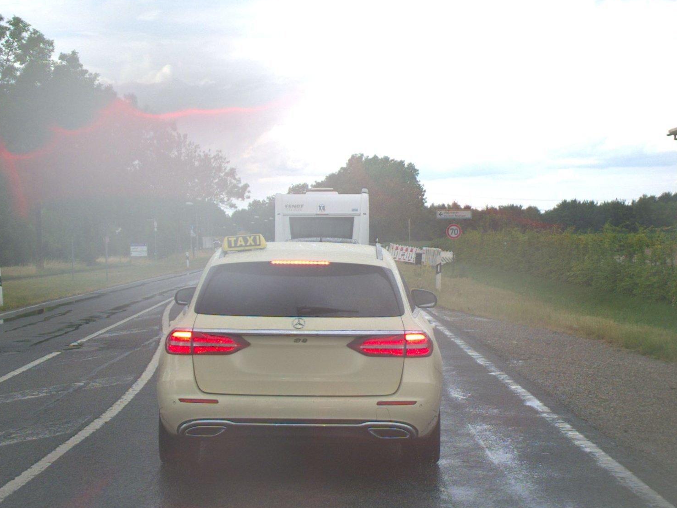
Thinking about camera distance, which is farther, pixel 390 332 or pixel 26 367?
pixel 26 367

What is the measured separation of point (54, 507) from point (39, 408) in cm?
516

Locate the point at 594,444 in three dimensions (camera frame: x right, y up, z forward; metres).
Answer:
(1.89, -1.40, 11.55)

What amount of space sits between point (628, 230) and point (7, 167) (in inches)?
1200

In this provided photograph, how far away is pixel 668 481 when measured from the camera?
10.0m

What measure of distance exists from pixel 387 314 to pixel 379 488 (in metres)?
1.02

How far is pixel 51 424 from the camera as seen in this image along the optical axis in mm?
12555

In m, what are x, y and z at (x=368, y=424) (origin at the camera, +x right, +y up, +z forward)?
(0.18, -0.99, 9.18)

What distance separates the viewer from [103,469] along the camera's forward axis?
9.15m

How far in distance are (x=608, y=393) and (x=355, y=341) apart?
715 centimetres

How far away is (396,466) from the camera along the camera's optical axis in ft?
30.2

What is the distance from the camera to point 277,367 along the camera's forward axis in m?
9.30

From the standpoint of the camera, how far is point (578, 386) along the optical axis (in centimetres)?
1641

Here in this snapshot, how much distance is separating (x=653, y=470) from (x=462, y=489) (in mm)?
1859

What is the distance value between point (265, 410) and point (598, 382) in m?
8.48

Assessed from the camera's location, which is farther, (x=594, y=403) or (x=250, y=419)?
(x=594, y=403)

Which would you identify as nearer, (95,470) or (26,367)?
(95,470)

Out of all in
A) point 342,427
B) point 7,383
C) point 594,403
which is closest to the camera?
point 342,427

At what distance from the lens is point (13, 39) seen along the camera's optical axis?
260 feet

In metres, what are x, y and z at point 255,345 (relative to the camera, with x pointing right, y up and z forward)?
(-0.49, -0.54, 9.26)

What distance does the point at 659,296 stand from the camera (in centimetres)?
3630

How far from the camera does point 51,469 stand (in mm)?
10280

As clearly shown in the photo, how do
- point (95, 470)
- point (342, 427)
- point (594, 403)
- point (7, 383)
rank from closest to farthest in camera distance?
point (342, 427)
point (95, 470)
point (594, 403)
point (7, 383)
